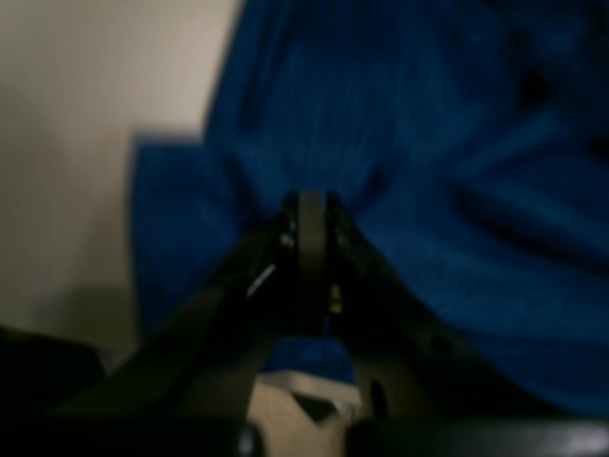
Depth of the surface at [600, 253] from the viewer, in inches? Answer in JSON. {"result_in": 5}
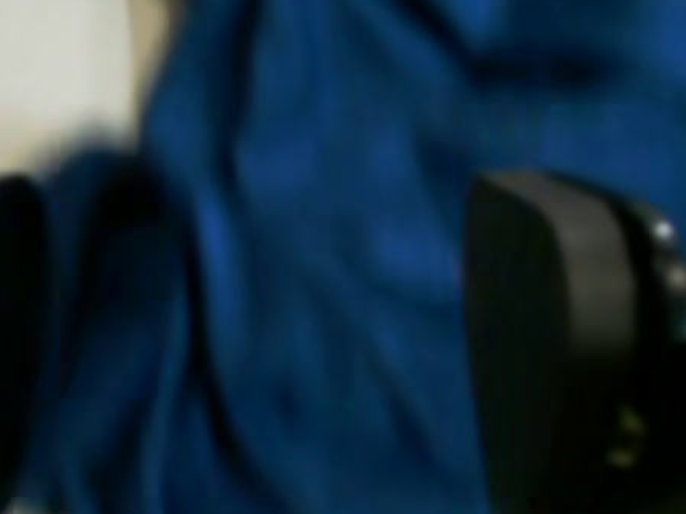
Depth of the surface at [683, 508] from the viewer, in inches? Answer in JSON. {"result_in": 3}
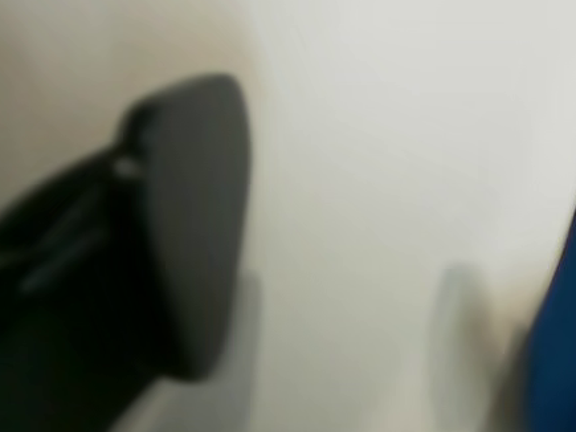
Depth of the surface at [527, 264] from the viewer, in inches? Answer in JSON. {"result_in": 8}
